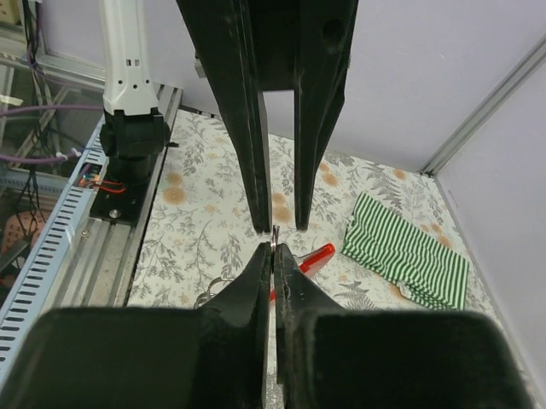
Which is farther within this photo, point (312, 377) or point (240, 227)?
point (240, 227)

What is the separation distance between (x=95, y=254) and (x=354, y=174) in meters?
0.585

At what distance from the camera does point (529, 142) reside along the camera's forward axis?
0.720m

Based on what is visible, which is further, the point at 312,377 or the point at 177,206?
the point at 177,206

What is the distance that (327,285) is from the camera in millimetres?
577

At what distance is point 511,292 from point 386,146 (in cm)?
46.4

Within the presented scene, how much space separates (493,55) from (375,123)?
11.31 inches

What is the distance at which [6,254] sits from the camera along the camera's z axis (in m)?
0.431

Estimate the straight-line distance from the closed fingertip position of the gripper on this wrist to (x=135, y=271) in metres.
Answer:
0.397

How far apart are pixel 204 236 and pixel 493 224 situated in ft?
2.161

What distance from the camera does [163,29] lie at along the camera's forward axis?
26.63 inches

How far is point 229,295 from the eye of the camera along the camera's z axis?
0.088 metres

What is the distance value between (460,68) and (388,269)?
501 mm

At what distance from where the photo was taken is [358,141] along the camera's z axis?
91.7 cm

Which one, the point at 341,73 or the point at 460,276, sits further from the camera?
the point at 460,276

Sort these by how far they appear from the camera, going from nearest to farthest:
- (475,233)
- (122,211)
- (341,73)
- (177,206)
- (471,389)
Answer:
(471,389)
(341,73)
(122,211)
(177,206)
(475,233)

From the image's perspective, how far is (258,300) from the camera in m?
0.085

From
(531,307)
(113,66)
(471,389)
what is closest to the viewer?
(471,389)

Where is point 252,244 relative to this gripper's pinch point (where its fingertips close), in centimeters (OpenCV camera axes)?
(-4.0, 4.5, 42.7)

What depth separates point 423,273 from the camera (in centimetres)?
65.3

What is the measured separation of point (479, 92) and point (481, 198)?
0.261m

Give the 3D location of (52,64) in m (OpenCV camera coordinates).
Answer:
(-0.462, -0.298, 0.682)

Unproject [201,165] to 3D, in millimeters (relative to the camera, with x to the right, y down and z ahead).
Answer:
(-145, -83, 652)

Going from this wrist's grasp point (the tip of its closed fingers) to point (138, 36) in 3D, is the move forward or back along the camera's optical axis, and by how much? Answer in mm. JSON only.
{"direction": "forward", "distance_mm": 261}

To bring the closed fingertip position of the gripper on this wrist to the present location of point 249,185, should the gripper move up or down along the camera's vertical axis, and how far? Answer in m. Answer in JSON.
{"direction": "up", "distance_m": 0.028}

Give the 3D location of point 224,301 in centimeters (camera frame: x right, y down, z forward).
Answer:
(-1.3, 2.3, 8.3)

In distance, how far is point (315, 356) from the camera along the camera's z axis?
0.105 ft
